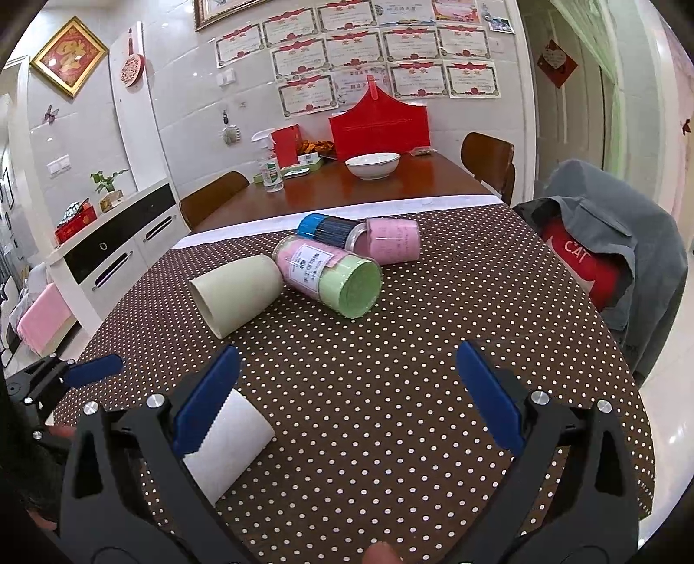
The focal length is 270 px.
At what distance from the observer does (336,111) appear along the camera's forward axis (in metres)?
1.134

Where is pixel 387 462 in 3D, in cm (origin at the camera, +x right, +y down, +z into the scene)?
(2.8, 14.4, 15.8)

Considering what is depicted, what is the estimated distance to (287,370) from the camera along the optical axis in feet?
0.817

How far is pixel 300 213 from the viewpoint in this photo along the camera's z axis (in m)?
0.604

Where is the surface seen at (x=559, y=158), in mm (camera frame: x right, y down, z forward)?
(1752, -912, 1568)

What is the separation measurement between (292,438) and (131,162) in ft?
6.462

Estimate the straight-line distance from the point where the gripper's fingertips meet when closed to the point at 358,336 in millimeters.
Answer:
148

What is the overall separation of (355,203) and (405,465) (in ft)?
1.771

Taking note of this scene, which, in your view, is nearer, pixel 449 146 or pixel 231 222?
pixel 231 222

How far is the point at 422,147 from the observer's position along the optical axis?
101.2cm

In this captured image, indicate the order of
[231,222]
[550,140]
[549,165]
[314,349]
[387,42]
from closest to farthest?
[314,349] → [231,222] → [387,42] → [550,140] → [549,165]

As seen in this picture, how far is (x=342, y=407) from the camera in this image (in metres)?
0.206

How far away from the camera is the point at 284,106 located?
3.708 feet

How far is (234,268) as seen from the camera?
0.296 meters

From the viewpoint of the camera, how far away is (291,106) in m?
1.126

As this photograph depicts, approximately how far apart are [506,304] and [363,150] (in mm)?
972

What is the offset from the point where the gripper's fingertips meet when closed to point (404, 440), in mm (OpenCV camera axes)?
(41, 95, 41)

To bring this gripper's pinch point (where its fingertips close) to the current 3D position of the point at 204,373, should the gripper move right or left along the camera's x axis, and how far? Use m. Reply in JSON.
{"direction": "left", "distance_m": 0.054}

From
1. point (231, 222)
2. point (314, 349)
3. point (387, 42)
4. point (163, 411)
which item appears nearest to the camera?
point (163, 411)

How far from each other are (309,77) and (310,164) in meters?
0.491

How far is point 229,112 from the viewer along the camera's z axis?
1143 mm

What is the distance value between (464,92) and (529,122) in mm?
410

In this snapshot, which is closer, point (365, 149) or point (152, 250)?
point (365, 149)

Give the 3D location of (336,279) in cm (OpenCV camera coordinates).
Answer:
(-1.2, 1.1, 26.7)

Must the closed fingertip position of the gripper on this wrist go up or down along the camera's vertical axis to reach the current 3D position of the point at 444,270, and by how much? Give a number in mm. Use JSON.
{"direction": "up", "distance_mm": 34}

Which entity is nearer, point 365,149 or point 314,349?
point 314,349

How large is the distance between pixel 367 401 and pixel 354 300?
4.23 inches
